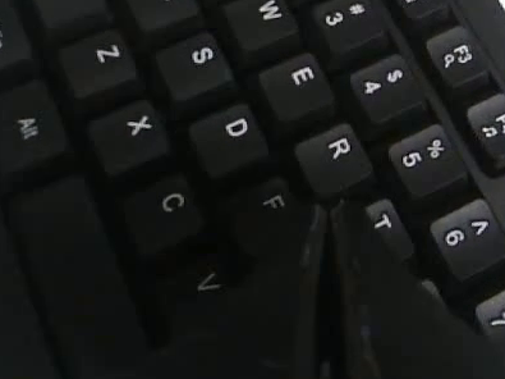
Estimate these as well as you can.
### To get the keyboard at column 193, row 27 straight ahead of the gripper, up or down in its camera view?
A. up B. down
A

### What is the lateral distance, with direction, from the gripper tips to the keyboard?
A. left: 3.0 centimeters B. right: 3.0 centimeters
A

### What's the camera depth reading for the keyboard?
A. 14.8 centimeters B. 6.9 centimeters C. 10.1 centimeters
A

